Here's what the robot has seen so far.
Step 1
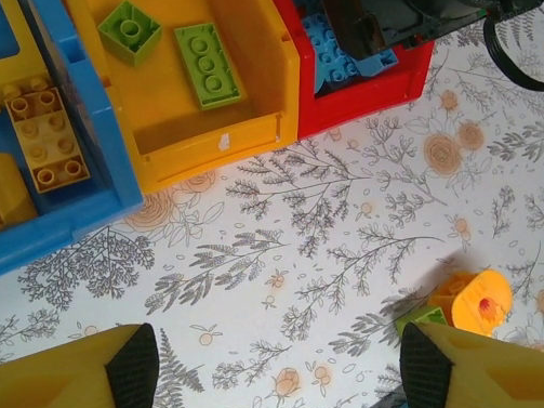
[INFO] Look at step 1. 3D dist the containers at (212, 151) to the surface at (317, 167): 0.10 m
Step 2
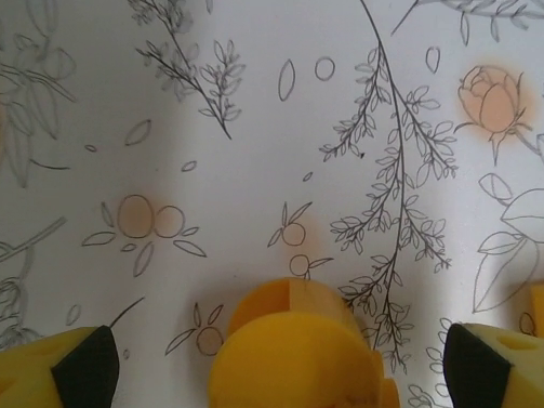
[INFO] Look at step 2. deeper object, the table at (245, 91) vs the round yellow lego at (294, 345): The table
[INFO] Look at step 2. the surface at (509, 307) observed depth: 0.12 m
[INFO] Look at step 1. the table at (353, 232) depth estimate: 0.34 m
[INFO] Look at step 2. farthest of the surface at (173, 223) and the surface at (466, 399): The surface at (173, 223)
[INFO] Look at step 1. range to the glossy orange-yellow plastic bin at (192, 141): 0.26 m
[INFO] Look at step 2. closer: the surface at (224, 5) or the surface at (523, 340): The surface at (523, 340)
